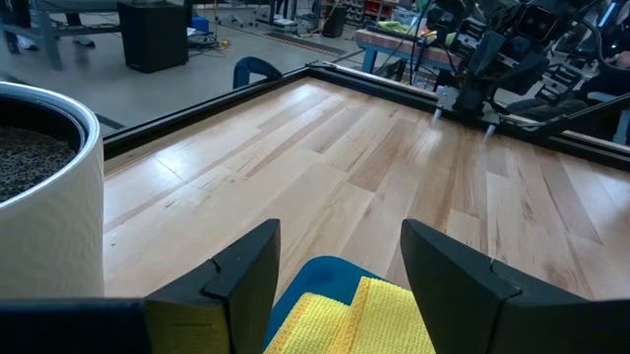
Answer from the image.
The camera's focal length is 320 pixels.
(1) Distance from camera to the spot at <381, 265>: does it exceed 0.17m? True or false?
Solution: true
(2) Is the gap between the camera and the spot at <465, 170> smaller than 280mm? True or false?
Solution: false
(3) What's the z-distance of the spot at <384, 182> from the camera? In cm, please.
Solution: About 42.0cm.
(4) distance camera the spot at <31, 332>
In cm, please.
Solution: 3.5cm from the camera.
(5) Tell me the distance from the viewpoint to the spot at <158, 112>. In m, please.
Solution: It's 2.448m away.
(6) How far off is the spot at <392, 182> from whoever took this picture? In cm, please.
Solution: 42.3cm.
